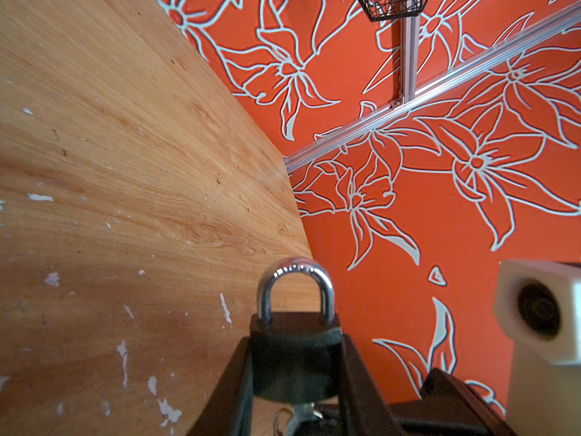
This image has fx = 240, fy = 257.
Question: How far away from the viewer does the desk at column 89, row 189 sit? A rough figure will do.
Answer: The distance from the camera to the desk at column 89, row 189 is 16 centimetres.

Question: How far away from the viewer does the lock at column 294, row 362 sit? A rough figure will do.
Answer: The distance from the camera to the lock at column 294, row 362 is 8 centimetres.

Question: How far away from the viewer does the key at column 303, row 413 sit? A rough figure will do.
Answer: The distance from the camera to the key at column 303, row 413 is 7 centimetres.

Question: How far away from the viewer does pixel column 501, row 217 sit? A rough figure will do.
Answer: The distance from the camera to pixel column 501, row 217 is 54 centimetres.

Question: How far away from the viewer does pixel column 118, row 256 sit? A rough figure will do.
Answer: The distance from the camera to pixel column 118, row 256 is 16 centimetres.

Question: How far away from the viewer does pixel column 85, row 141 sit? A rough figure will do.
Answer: The distance from the camera to pixel column 85, row 141 is 17 centimetres.

